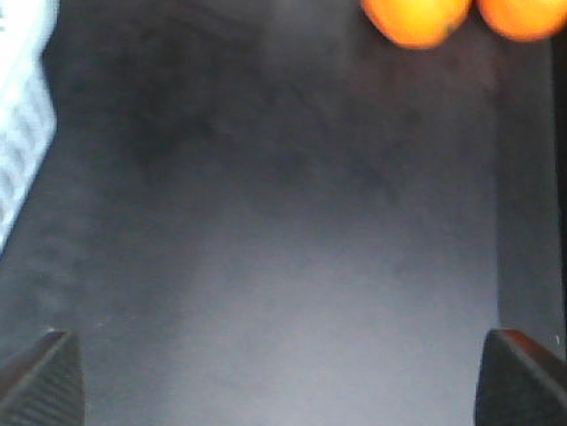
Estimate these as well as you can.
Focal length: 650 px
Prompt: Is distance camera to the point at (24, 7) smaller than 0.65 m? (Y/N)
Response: Y

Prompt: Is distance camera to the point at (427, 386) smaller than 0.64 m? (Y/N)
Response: Y

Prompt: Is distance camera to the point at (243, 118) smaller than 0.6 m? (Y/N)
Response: Y

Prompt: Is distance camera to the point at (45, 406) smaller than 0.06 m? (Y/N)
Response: N

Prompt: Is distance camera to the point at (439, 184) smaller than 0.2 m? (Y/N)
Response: N

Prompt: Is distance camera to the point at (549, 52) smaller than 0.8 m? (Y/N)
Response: Y

